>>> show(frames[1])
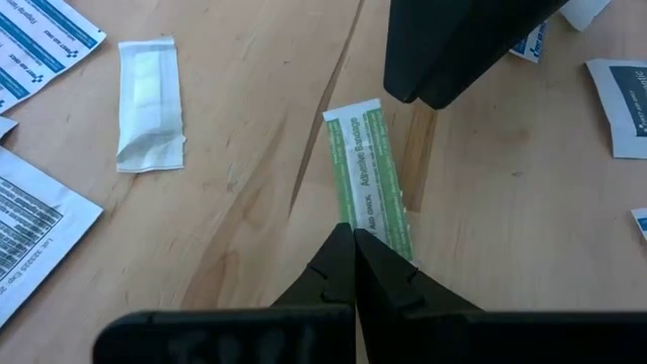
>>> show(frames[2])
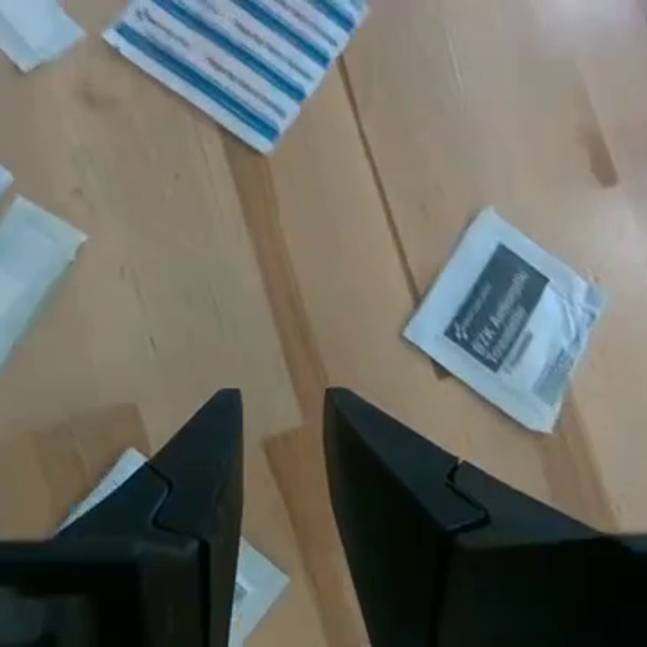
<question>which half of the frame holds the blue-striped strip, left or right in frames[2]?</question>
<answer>left</answer>
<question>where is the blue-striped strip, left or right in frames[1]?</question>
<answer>left</answer>
